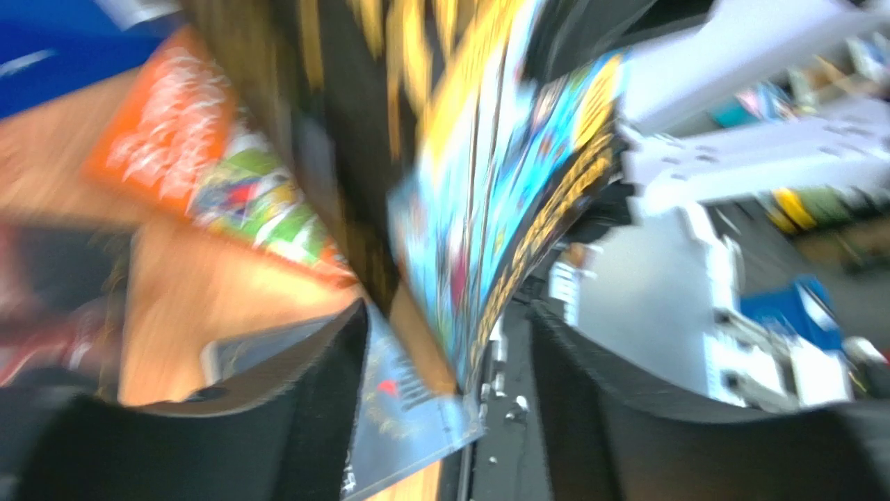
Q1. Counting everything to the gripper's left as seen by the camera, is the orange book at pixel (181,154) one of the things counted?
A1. Yes

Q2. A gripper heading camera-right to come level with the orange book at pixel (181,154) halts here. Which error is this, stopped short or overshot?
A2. Overshot

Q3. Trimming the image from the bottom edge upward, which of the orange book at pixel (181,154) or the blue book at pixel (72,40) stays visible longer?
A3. The blue book

